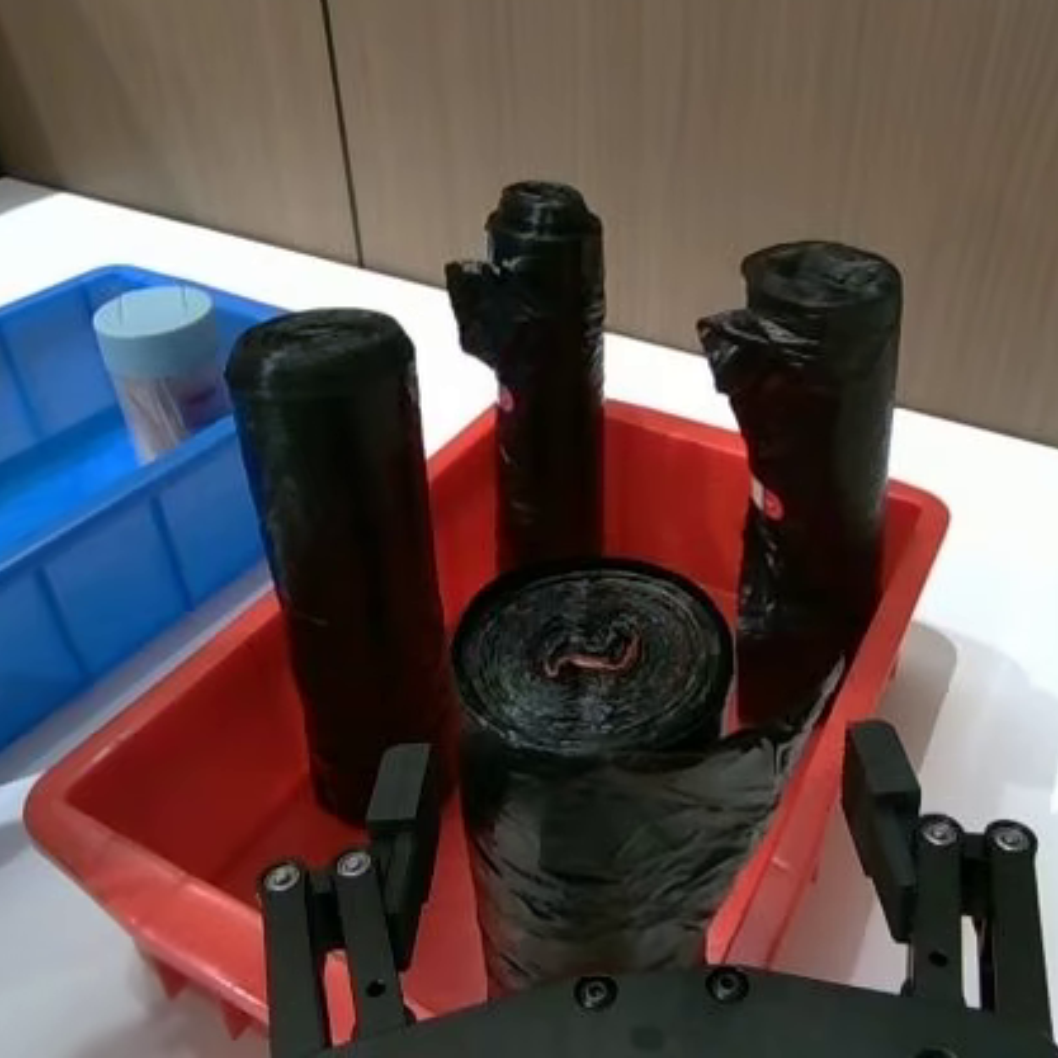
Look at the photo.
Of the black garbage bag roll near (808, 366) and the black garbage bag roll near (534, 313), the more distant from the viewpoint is the black garbage bag roll near (534, 313).
